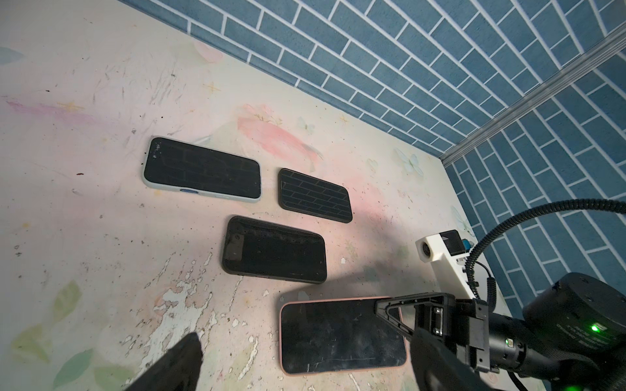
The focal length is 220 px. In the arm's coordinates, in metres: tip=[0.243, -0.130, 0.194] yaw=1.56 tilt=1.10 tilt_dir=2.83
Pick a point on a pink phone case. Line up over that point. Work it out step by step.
Pink phone case: at (341, 334)
Going straight down, the gripper lands at: (213, 353)
Error right in the picture ≈ 0.158 m
Error up in the picture ≈ 0.019 m
Picture right, in the arm's axes = (cos(yaw), sin(yaw)) = (cos(1.56), sin(1.56)) = (0.011, 1.000)
Picture up, in the arm's axes = (-sin(yaw), cos(yaw)) = (-1.000, 0.011)
Move = error right × picture right + error up × picture up = 0.158 × (0.011, 1.000) + 0.019 × (-1.000, 0.011) = (-0.017, 0.158) m
Target = tip + move = (0.243, -0.130) + (-0.017, 0.158) = (0.226, 0.028) m
Distance to move = √((-0.017)² + 0.158²) = 0.159 m
Lined up to begin with (within 0.02 m)? 0.159 ≥ 0.02, so no
